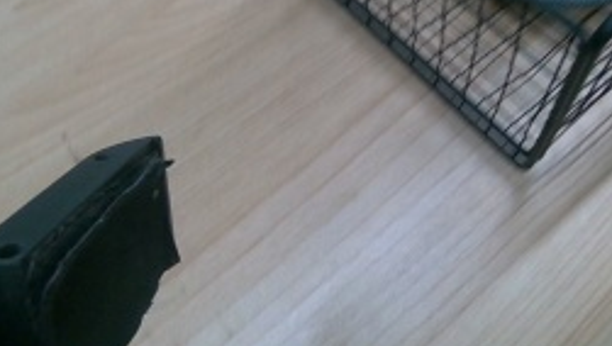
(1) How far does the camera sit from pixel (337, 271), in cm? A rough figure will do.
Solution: 18 centimeters
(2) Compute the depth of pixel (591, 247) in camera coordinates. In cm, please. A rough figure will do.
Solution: 17 centimeters
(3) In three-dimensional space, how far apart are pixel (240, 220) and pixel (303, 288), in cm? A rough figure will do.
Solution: 3 centimeters
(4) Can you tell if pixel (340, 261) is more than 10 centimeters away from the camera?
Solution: yes
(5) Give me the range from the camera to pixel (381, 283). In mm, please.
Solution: 178 millimeters
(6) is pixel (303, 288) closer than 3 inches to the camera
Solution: no
